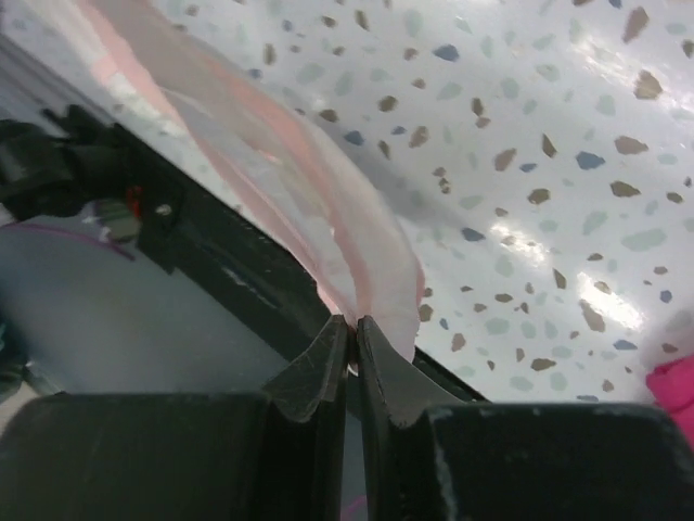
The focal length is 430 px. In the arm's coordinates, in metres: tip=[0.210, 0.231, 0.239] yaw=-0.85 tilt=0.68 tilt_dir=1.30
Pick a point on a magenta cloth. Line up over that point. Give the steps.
Magenta cloth: pixel (670, 380)
Going straight down, the gripper lands at: (470, 206)
Offset right in the picture ≈ 0.155 m
Offset up in the picture ≈ -0.104 m
Picture right, in the arm's axes = (cos(yaw), sin(yaw)) = (cos(-0.85), sin(-0.85)) = (0.660, -0.751)
Picture up, in the arm's axes = (-sin(yaw), cos(yaw)) = (0.751, 0.660)
Move = offset right × picture right + offset up × picture up = 0.155 × (0.660, -0.751) + (-0.104) × (0.751, 0.660) = (0.024, -0.185) m
Goal = tip + move = (0.210, 0.231) + (0.024, -0.185) = (0.234, 0.046) m
Distance to move = √(0.024² + (-0.185)²) = 0.187 m
Lined up to begin with (within 0.02 m)? 0.187 ≥ 0.02, so no
